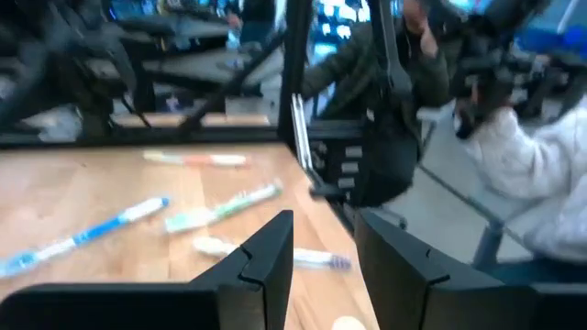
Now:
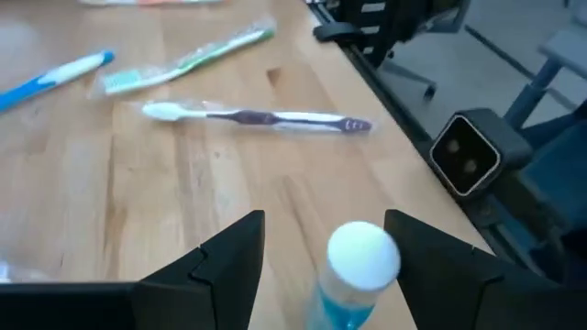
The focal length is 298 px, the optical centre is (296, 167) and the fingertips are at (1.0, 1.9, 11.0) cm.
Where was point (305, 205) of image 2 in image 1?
[307, 319]
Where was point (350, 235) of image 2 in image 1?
[343, 326]
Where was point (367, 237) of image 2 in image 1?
[352, 327]
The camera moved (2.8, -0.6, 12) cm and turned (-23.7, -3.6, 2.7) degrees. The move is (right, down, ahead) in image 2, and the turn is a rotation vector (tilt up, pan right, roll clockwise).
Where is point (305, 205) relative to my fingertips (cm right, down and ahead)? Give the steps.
Match in image 1: (307, 319)
Lens distortion: small
Corrected for the turn = (307, 319) rotated by (23.7, 3.6, -2.7) degrees = (328, 184)
Disparity in x = 328 − 305 = 23 px
Pixels from centre = 328 − 296 = 32 px
Depth = (focal length × move right − pixels from centre × move ahead) / disparity = (298 × 2.8 − 32 × 12) / 23 = (834.4 − 384) / 23 = 450.4 / 23 = 19.6 cm
Right of the camera = (x − centre x) × depth / focal length = (305 − 296) × 19.6 / 298 = 0.6 cm
Down from the camera = (y − centre y) × depth / focal length = (205 − 167) × 19.6 / 298 = 2.5 cm
From the fingertips = (right, down, depth) − fingertips = (0.6, 2.5, 19.6) − (1.0, 1.9, 11.0) = (-0.4, 0.6, 8.6) cm
Between the fingers? no
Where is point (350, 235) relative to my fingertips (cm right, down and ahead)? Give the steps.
Match in image 1: (343, 326)
Lens distortion: small
Corrected for the turn = (343, 326) rotated by (23.7, 3.6, -2.7) degrees = (360, 188)
Disparity in y = 188 − 235 = -47 px
Pixels from centre = 188 − 167 = 21 px
Depth = (focal length × move down − pixels from centre × move ahead) / disparity = (298 × (-0.6) − 21 × 12) / (-47) = (-178.8 − 252) / (-47) = -430.8 / (-47) = 9.2 cm
Right of the camera = (x − centre x) × depth / focal length = (350 − 296) × 9.2 / 298 = 1.7 cm
Down from the camera = (y − centre y) × depth / focal length = (235 − 167) × 9.2 / 298 = 2.1 cm
From the fingertips = (right, down, depth) − fingertips = (1.7, 2.1, 9.2) − (1.0, 1.9, 11.0) = (0.7, 0.2, -1.8) cm
Between the fingers? yes
